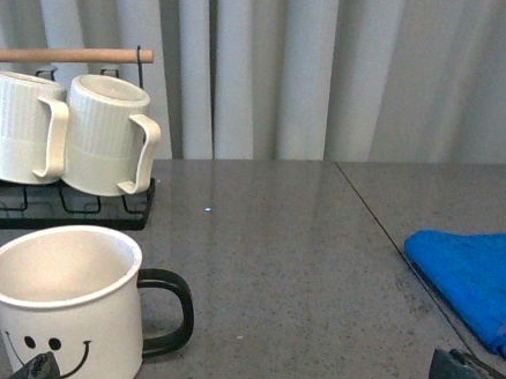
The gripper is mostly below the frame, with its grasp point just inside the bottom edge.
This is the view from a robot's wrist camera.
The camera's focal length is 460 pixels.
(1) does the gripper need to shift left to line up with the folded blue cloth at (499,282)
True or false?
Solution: false
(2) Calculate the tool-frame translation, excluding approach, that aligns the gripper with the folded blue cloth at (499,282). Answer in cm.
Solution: Move 24.5 cm right and 13.7 cm down.
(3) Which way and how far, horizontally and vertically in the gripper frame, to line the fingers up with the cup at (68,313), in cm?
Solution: The gripper should go 7.5 cm left and 7.9 cm down.
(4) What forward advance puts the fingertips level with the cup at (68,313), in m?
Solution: Looks like 0.122 m.
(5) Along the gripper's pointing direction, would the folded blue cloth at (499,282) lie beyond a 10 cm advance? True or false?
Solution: true
